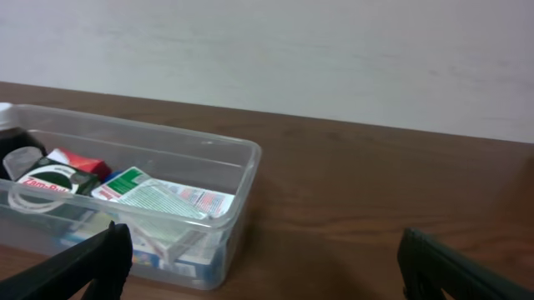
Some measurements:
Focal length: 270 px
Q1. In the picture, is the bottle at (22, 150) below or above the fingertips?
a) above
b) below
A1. a) above

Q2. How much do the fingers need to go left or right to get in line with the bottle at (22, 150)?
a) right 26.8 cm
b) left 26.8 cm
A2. b) left 26.8 cm

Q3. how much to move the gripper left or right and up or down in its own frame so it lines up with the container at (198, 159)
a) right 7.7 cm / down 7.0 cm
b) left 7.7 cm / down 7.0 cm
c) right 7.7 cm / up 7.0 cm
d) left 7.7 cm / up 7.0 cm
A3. b) left 7.7 cm / down 7.0 cm

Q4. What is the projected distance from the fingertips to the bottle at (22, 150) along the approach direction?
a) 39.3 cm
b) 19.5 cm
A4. b) 19.5 cm

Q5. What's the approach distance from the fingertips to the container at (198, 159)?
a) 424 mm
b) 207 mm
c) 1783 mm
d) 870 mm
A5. b) 207 mm

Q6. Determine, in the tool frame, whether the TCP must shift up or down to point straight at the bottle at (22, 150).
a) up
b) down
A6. b) down

